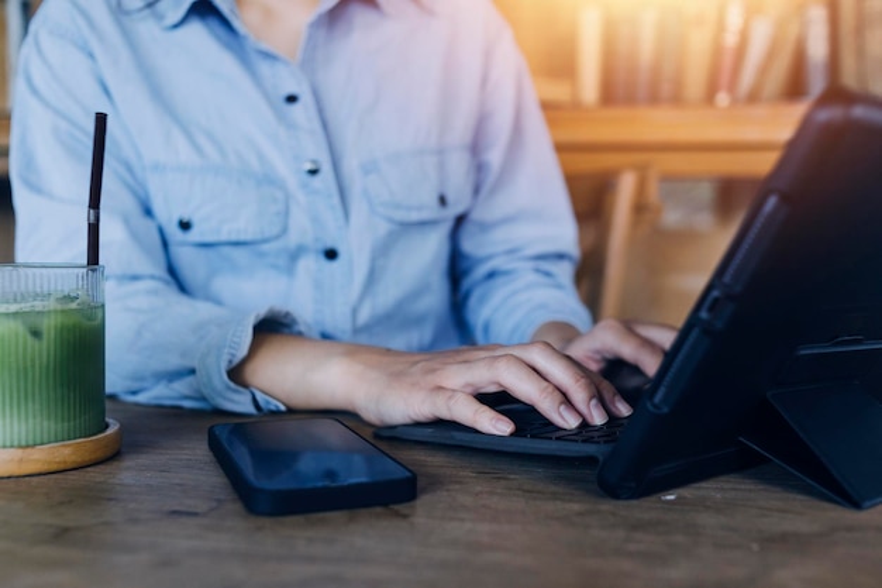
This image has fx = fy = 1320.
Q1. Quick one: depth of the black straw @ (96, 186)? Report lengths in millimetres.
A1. About 713 millimetres.

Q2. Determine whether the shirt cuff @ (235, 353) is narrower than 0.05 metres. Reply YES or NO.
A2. NO

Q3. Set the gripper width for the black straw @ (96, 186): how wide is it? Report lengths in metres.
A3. Looks like 0.006 metres.

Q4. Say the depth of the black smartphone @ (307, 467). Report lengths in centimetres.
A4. Close to 64.5 centimetres.

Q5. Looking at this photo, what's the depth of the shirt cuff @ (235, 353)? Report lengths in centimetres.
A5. 86.5 centimetres or so.

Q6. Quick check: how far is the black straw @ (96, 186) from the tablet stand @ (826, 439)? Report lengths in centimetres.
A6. Best guess: 40.4 centimetres.

